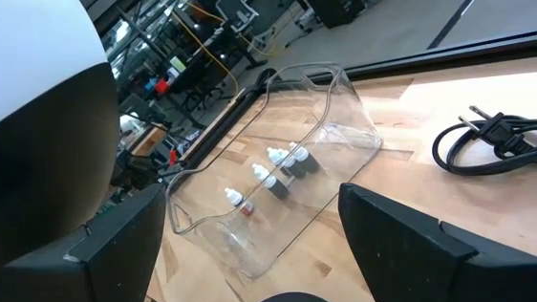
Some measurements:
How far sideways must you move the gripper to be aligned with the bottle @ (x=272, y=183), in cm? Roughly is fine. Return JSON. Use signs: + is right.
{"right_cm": 5}
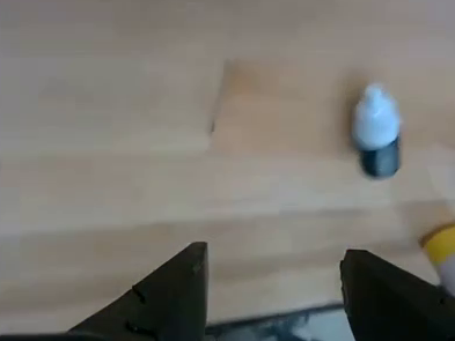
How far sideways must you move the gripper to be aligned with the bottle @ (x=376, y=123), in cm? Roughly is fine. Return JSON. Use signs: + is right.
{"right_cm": 4}
